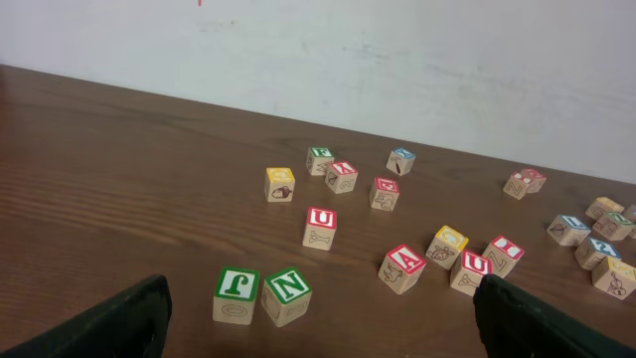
| the block at column 237, row 287 grip opening (inches) | 1.2 |
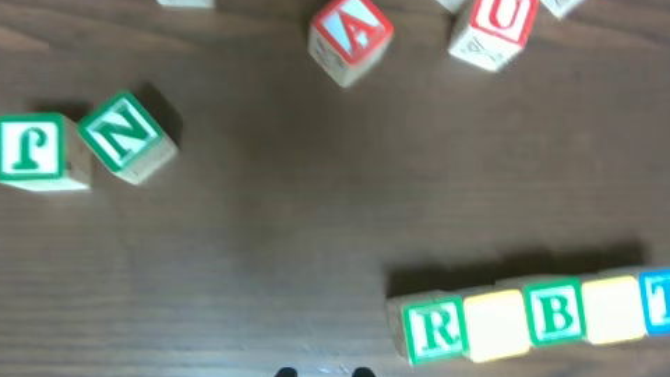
| the yellow block at column 499, row 337 grip opening (inches) | 1.2 |
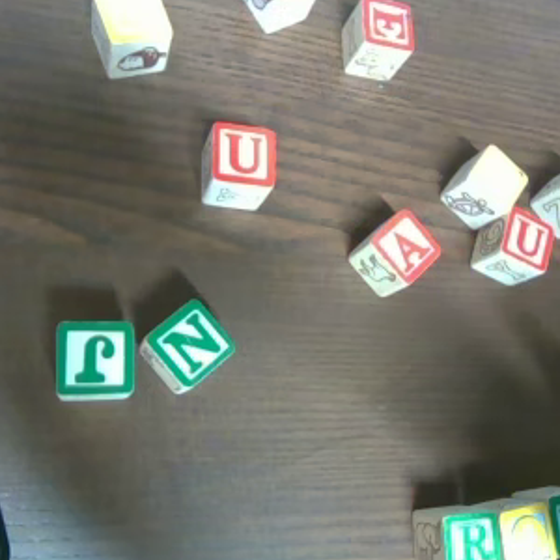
| the green block at column 94, row 344 grip opening (inches) | 1.2 |
